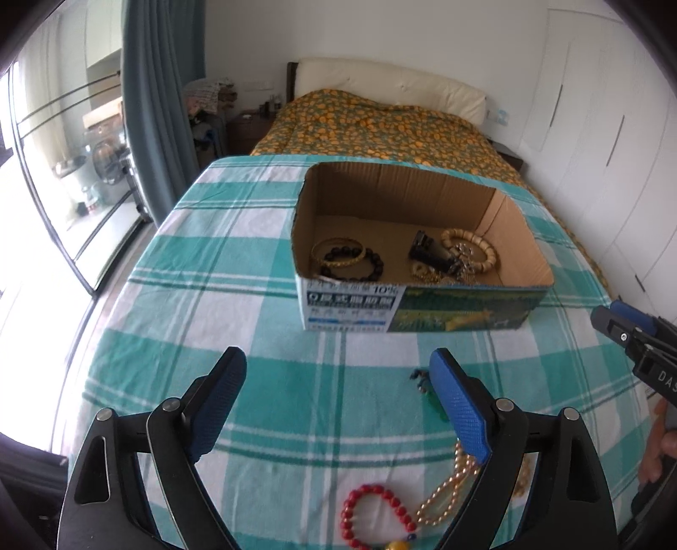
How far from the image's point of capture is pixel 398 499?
15.5 centimetres

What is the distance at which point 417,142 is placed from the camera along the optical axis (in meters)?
1.501

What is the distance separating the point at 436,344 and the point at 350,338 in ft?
0.306

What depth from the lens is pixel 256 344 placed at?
249 millimetres

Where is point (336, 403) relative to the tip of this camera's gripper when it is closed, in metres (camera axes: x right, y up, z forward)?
(0.000, -0.076, 0.085)

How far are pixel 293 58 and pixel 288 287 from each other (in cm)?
224.9

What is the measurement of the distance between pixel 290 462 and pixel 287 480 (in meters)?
0.018

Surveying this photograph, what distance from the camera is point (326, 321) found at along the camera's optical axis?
25.2 centimetres

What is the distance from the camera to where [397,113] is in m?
1.635

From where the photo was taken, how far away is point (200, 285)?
290 mm

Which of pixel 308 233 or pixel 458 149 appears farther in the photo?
pixel 458 149

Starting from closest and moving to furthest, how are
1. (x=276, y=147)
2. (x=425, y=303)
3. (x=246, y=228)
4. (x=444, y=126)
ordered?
(x=425, y=303) → (x=246, y=228) → (x=276, y=147) → (x=444, y=126)

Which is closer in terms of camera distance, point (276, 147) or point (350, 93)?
point (276, 147)

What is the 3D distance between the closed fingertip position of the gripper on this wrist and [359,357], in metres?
0.127

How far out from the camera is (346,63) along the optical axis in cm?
150.9

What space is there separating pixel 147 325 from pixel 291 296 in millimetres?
180

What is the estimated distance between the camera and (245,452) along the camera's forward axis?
0.178 meters

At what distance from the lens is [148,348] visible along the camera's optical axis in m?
0.227

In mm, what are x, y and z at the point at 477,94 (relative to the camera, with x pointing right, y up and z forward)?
(1211, 1596, 1580)

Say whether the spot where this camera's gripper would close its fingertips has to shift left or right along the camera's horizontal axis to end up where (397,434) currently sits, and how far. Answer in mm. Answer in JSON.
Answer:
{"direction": "right", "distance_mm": 54}

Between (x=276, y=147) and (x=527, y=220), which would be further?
(x=276, y=147)

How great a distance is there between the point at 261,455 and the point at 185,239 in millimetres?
315

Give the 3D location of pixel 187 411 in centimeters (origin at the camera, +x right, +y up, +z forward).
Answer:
(-4.7, -4.2, 6.6)

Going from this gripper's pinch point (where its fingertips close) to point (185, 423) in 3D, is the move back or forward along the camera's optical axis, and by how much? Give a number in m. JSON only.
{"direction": "back", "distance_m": 0.069}

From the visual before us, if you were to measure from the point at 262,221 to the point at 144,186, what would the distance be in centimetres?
143.4

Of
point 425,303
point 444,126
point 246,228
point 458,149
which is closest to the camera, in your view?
point 425,303

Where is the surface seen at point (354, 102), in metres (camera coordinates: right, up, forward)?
(0.133, 1.312, 1.599)
